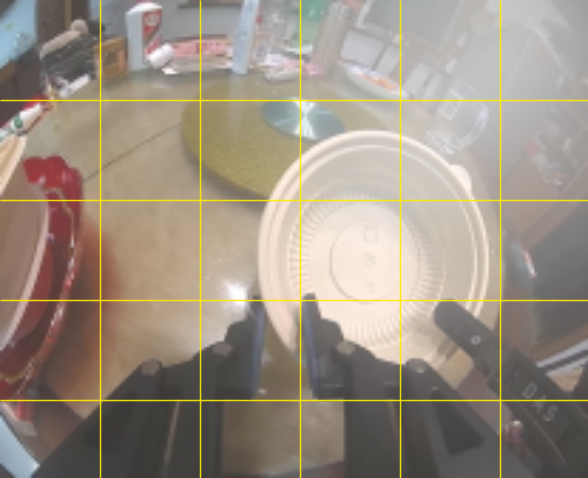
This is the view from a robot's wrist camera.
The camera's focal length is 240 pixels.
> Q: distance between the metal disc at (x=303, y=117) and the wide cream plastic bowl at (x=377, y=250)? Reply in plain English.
From the metal disc at (x=303, y=117) to the wide cream plastic bowl at (x=377, y=250) it is 23cm.
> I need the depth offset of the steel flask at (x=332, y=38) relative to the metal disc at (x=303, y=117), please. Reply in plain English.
With the metal disc at (x=303, y=117) set to zero depth, the steel flask at (x=332, y=38) sits at 9cm.
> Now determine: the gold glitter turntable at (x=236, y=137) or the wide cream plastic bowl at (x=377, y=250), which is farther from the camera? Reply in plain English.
Of the gold glitter turntable at (x=236, y=137) and the wide cream plastic bowl at (x=377, y=250), the more remote from the camera is the gold glitter turntable.
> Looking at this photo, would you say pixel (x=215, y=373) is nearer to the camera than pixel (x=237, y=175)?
yes
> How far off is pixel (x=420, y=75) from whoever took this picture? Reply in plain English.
The photo places pixel (x=420, y=75) at a depth of 109cm.
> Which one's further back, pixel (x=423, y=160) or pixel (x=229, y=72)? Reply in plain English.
Seen from the camera, of pixel (x=423, y=160) and pixel (x=229, y=72) the further one is pixel (x=229, y=72).
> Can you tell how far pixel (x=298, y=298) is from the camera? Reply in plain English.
From where the picture was taken, pixel (x=298, y=298) is about 14cm away.
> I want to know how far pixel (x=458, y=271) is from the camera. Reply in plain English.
From where the picture was taken, pixel (x=458, y=271) is about 13cm away.
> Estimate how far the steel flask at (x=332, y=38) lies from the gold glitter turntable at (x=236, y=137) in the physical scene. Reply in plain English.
Measured point to point, the gold glitter turntable at (x=236, y=137) and the steel flask at (x=332, y=38) are 39cm apart.
